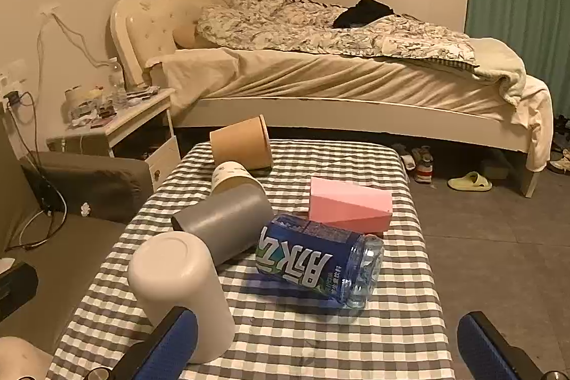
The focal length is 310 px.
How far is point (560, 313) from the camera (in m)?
0.859
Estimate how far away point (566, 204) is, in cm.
141.5
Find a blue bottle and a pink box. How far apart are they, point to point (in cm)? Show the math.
Blue bottle: pixel (335, 263), depth ~ 26.2 cm
Pink box: pixel (347, 206), depth ~ 34.8 cm
Gap across the image ~ 5.4 cm
Depth gap = 34.8 - 26.2 = 8.6 cm
Total distance = sqrt(gap across the image**2 + depth gap**2) = sqrt(5.4**2 + 8.6**2) = 10.2 cm
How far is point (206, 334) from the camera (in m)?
0.222
